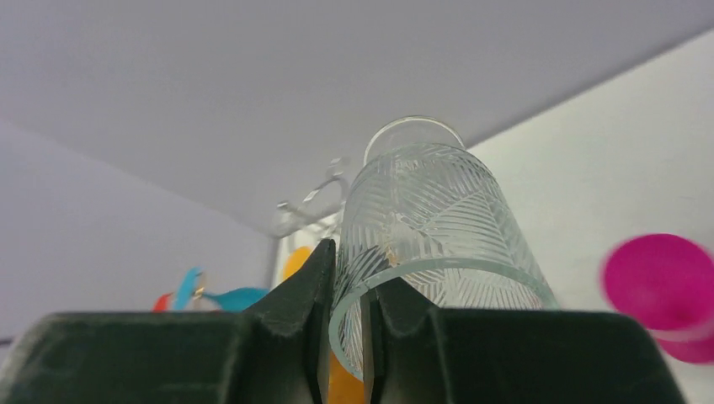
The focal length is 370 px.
Question: The spot at pixel (599, 121) from the spot at pixel (295, 124), distance, in cm?
Answer: About 53.6 cm apart.

Question: The spot at pixel (291, 21) from the spot at pixel (578, 88), distance, in cm?
Answer: About 49.4 cm apart.

Question: The spot at pixel (133, 288) from the spot at pixel (178, 172), distance, in cm?
Answer: About 28.5 cm apart.

Question: What distance separates the spot at pixel (599, 121) from the camera, in cm?
Answer: 57.4 cm from the camera.

Question: How far back from the lens is the spot at pixel (107, 187), in cm?
Answer: Maybe 85.4 cm.

Question: Is it the case that the spot at pixel (291, 21) is closer to the camera than the spot at pixel (178, 172)? Write 1 for yes and 0 for no.
Answer: 1

